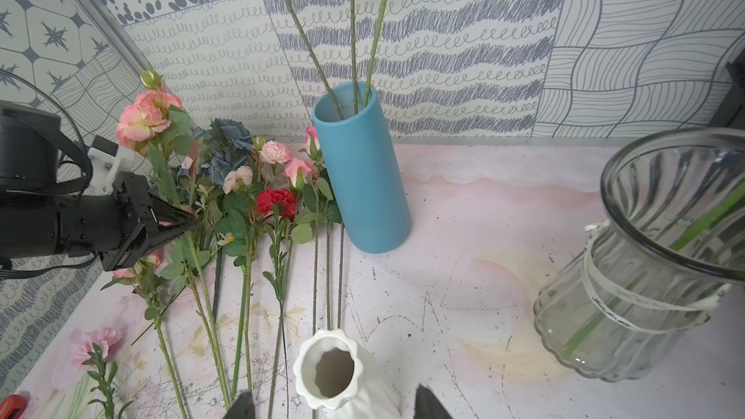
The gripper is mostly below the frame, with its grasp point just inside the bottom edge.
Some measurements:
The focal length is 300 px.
The fingertips would draw level with the blue vase at <356, 147> after a forward move of twenty-six centimetres.
The gap from the gripper tips to the red carnation is around forty-three centimetres.
The distance from the fingertips to the white vase at <336, 379> is sixteen centimetres.
The blue vase at <356, 147> lies to the gripper's right.
